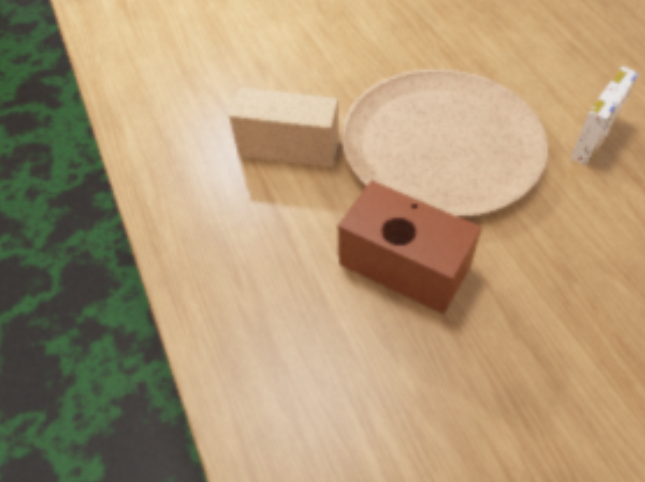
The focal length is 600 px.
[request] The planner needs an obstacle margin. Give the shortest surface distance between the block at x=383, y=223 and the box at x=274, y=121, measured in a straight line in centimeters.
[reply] 9.0 centimetres
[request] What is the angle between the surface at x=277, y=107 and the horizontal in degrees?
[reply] 1 degree
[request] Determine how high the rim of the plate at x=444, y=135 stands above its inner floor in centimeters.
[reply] 1.4 centimetres
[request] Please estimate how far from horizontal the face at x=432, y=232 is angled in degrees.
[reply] 0 degrees
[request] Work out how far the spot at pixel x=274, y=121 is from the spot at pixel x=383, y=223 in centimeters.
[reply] 18.6 centimetres
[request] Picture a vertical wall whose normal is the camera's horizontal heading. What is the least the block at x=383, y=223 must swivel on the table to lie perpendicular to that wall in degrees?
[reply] 55 degrees
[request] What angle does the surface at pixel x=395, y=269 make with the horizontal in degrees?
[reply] 90 degrees
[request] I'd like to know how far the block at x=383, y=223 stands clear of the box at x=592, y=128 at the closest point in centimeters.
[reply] 20.7 centimetres
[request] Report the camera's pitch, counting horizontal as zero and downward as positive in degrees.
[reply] 54 degrees
